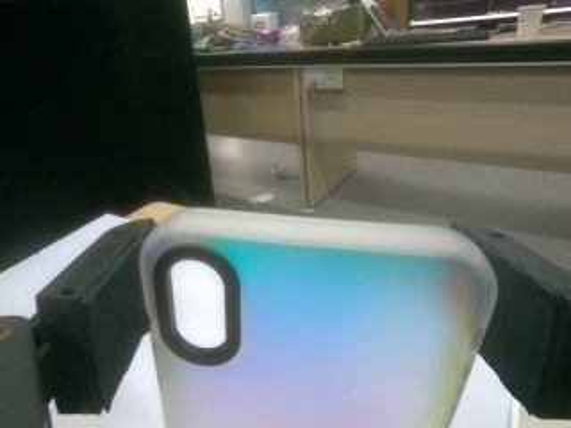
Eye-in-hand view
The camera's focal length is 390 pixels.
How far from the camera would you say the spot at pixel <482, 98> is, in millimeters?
1384 mm

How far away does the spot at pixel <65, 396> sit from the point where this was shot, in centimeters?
7.0 cm

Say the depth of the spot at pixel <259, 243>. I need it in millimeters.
74 mm

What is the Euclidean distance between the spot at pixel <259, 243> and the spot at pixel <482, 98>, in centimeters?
153.6 cm

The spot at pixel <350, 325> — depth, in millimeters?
79 mm

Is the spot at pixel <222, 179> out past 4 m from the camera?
no

